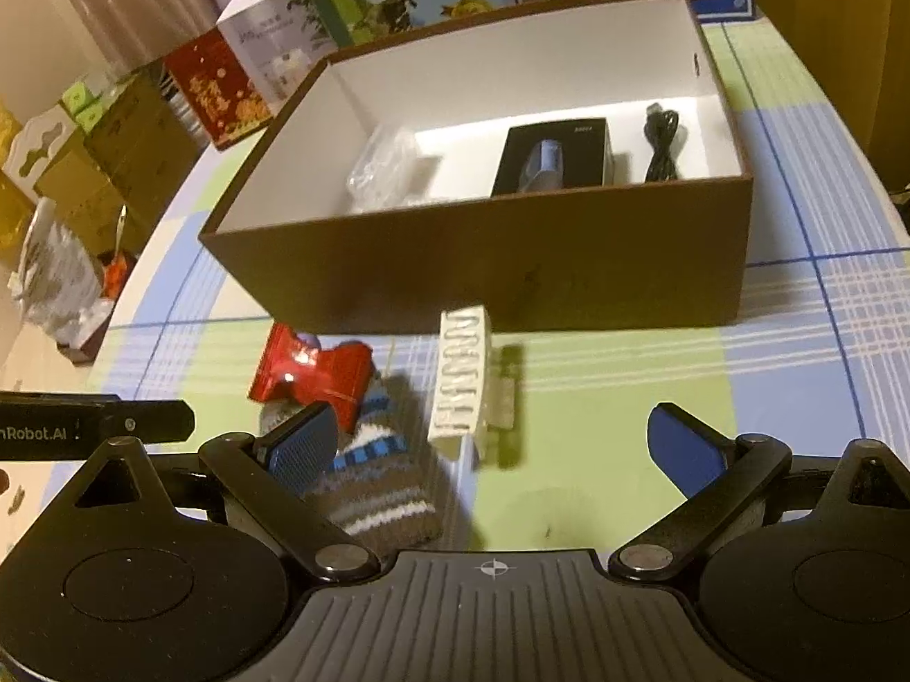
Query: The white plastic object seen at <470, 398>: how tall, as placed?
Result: 46 millimeters
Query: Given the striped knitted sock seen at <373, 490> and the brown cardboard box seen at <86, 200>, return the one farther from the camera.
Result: the brown cardboard box
